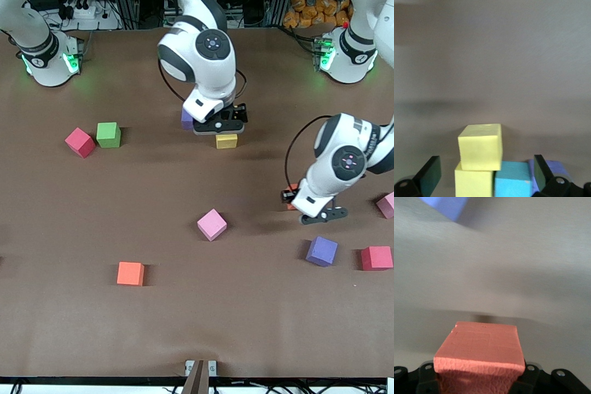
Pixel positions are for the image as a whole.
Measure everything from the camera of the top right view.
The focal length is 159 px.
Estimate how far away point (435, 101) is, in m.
0.306
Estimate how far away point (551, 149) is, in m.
0.304
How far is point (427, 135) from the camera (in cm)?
32.1
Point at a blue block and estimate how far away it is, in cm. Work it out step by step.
Location: (513, 179)
Edges: (495, 179), (530, 179)
Apparent span = 530 - 495 = 35 px
Physical span ≈ 5.7 cm
Depth = focal length · physical span / apparent span = 159 · 5.7 / 35 = 25.9 cm
